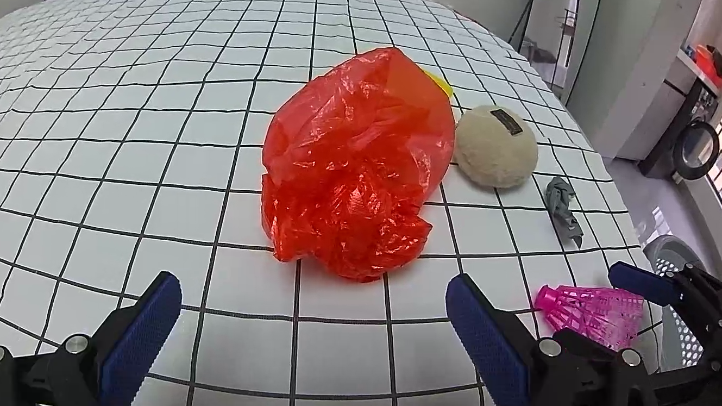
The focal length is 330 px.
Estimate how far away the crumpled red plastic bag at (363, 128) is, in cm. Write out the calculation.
True size ≈ 10.0 cm
Edges: (325, 268), (386, 47)
Size in the image = √((386 - 325)² + (268 - 47)²) = 229 px
Depth = focal length × true size / size in the image = 330 × 10.0 / 229 = 14.4 cm
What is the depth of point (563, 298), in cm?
15.1
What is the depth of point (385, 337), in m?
0.15
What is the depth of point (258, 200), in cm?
19.7
